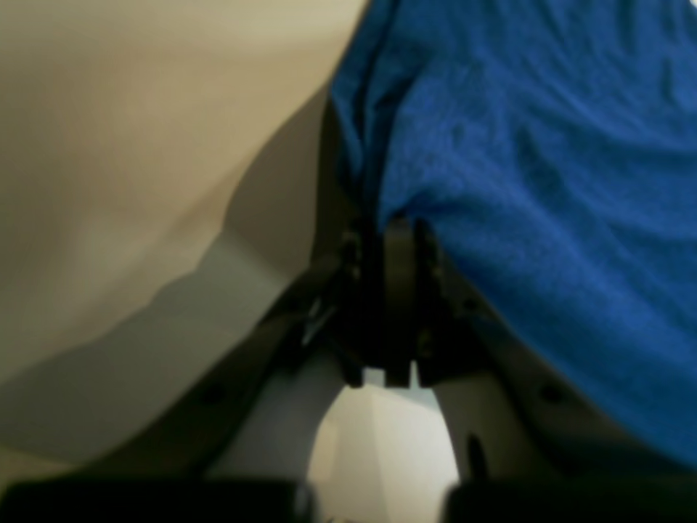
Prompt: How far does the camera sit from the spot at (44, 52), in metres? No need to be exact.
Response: About 0.13 metres.

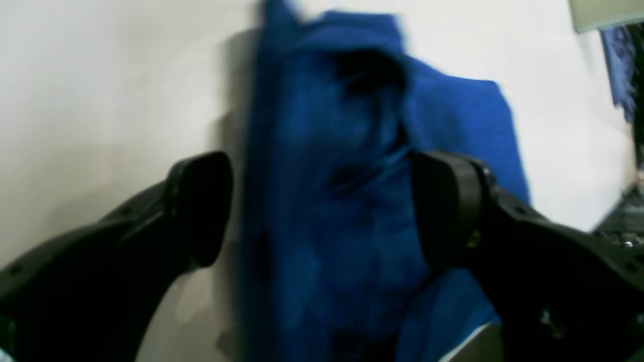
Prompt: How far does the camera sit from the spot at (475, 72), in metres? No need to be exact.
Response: About 0.23 metres.

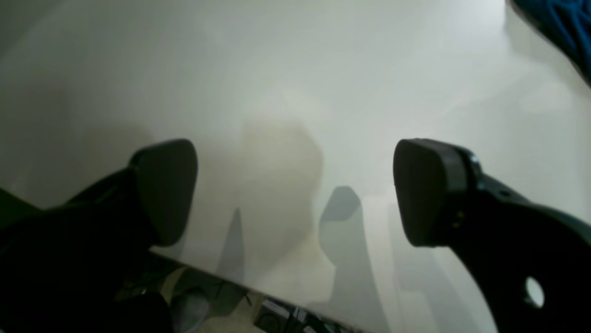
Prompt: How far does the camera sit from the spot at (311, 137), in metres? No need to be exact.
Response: About 0.17 metres.

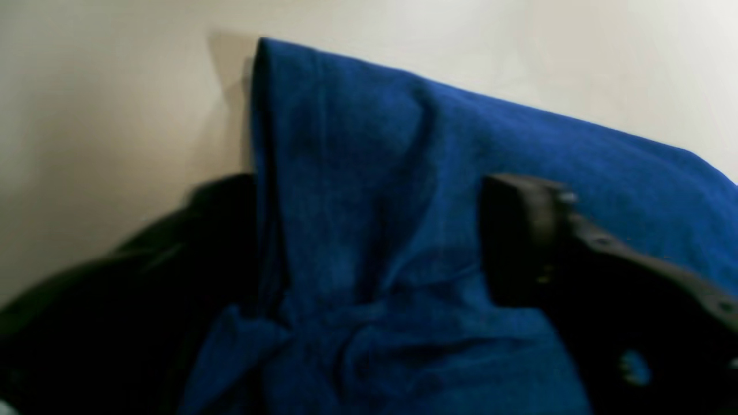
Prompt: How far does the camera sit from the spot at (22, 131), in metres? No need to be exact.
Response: About 0.09 metres.

